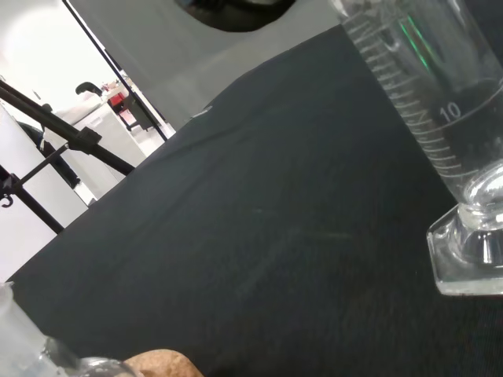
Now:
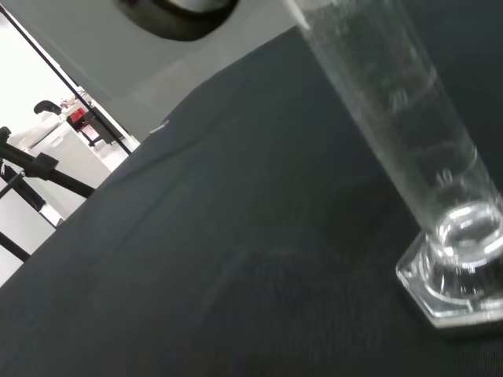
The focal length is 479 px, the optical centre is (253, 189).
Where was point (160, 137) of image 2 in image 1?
[203, 121]
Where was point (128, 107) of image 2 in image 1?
[168, 94]
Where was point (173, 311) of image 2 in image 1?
[215, 287]
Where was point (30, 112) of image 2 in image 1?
[72, 93]
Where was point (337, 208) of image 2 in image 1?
[396, 197]
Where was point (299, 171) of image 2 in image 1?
[353, 159]
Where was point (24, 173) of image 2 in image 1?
[68, 145]
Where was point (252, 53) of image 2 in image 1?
[302, 45]
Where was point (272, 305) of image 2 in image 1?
[323, 289]
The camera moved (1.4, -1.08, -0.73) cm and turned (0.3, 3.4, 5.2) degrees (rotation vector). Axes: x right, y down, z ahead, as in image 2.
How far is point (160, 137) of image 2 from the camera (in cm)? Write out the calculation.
In image 1: (203, 121)
Lens distortion: small
Without the rotation = (203, 121) rotated by (-0.3, -3.4, -5.2) degrees = (168, 129)
Disparity in x = 168 - 160 = 8 px, too small to triangulate
Depth by eye ≈ 74.6 cm
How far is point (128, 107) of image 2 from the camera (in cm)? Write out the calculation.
In image 1: (168, 94)
Lens distortion: small
Without the rotation = (168, 94) rotated by (-0.3, -3.4, -5.2) degrees = (130, 105)
Disparity in x = 130 - 128 = 2 px, too small to triangulate
Depth by eye ≈ 239.0 cm
